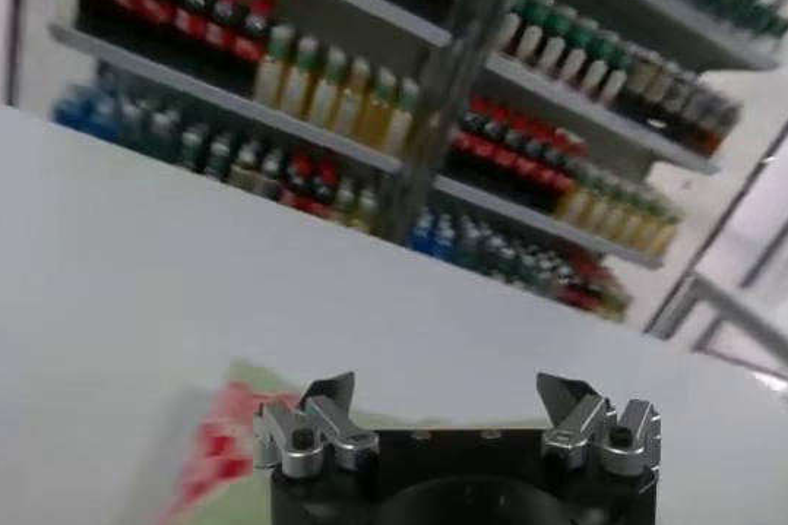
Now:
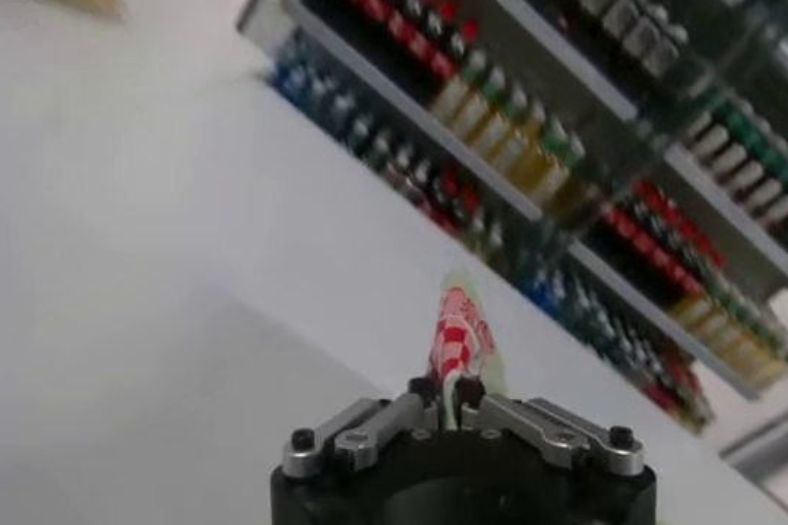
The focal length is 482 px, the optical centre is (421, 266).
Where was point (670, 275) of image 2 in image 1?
[538, 179]
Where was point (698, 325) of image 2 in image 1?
[583, 218]
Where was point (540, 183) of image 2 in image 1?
[387, 134]
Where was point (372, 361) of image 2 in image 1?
[78, 304]
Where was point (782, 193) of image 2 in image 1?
[609, 70]
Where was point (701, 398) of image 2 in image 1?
[615, 286]
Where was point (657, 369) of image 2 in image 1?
[564, 272]
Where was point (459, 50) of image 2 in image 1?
[258, 29]
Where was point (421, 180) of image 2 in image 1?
[272, 170]
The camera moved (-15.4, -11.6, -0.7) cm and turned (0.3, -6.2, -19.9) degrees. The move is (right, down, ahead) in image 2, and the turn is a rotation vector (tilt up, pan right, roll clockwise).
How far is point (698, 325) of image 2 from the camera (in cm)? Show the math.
Same point in image 1: (583, 218)
Lens distortion: small
With the camera's turn undone = (583, 218) rotated by (-0.3, 6.2, 19.9) degrees = (649, 288)
Shift in x = 649 - 698 = -49 px
Pixels from centre = 649 - 421 = 228 px
Depth = (focal length * move right - pixels from centre * move ahead) / shift = (482 * (-15.4) - 228 * (-0.7)) / (-49) = (-7422.8 - (-159.6)) / (-49) = -7263.2 / (-49) = 148.2 cm
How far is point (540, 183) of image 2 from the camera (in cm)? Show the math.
Same point in image 1: (387, 134)
Lens distortion: small
With the camera's turn undone = (387, 134) rotated by (-0.3, 6.2, 19.9) degrees = (485, 142)
Shift in x = 485 - 540 = -55 px
Pixels from centre = 485 - 421 = 64 px
Depth = (focal length * move right - pixels from centre * move ahead) / shift = (482 * (-15.4) - 64 * (-0.7)) / (-55) = (-7422.8 - (-44.8)) / (-55) = -7378 / (-55) = 134.1 cm
